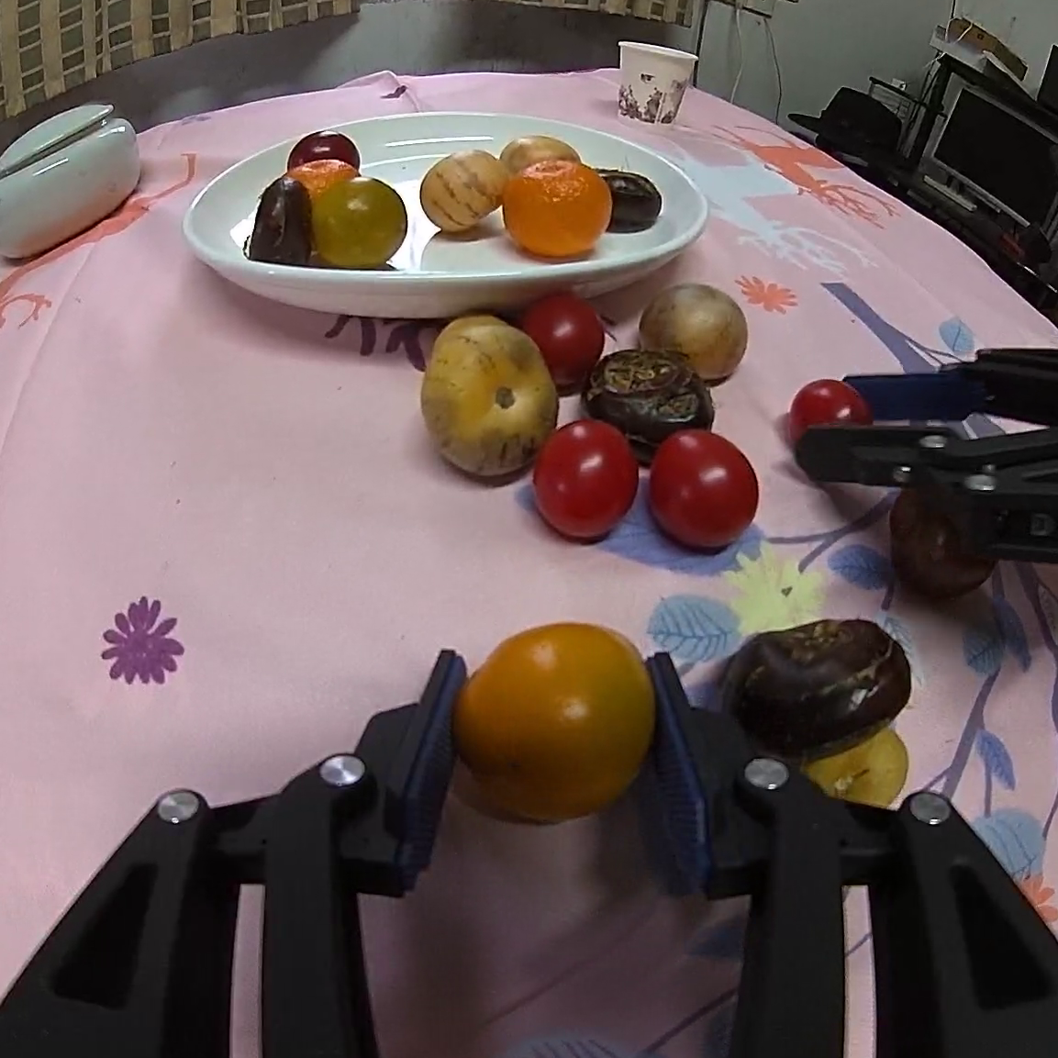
Sweeping across the image from its right edge, which of the orange tomato near <554, 717> or the dark brown fruit near <820, 684> would the gripper draw level with first? -> The dark brown fruit
If the paper cup and the orange tomato near <554, 717> were lined up directly in front of the lens without changing how far each is from it, which would be at least partly hidden, the paper cup or the orange tomato near <554, 717>? -> The paper cup
If the paper cup and the orange tomato near <554, 717> were towed in a line straight toward the camera, would the orange tomato near <554, 717> be in front? -> Yes
If a robot misplaced the dark brown fruit near <820, 684> onto the orange tomato near <554, 717>'s location, which direction in the image fixes it, left or right? -> Right
